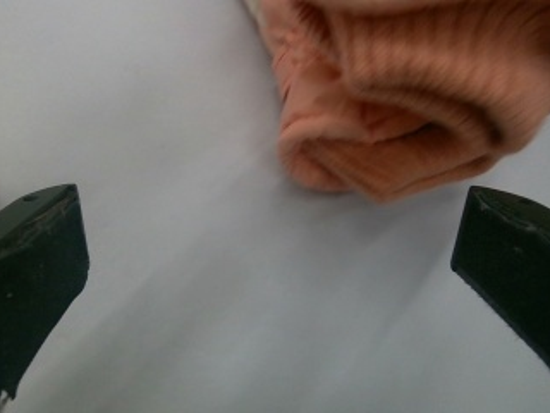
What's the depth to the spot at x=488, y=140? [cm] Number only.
12

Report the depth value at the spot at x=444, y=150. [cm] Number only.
13

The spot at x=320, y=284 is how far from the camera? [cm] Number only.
15

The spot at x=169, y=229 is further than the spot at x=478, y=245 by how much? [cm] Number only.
6

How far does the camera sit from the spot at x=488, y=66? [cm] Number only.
11

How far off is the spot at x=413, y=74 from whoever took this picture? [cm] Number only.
11

